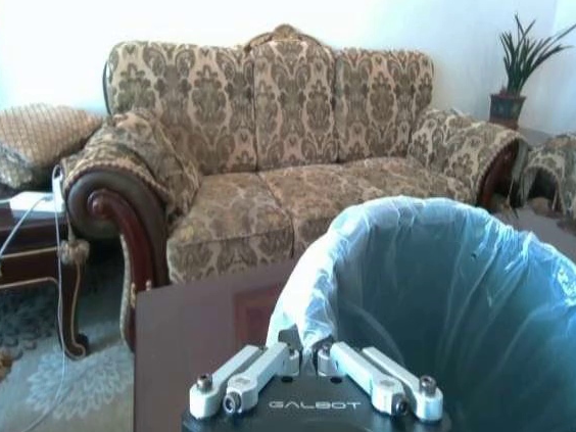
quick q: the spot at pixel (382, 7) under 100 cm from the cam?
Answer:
no
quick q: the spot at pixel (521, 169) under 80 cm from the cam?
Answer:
no
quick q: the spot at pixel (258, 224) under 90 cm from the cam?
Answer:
no
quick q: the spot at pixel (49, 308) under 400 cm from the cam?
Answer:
yes
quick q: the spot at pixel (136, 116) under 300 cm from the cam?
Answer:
yes
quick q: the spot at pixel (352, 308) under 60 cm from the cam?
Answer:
yes
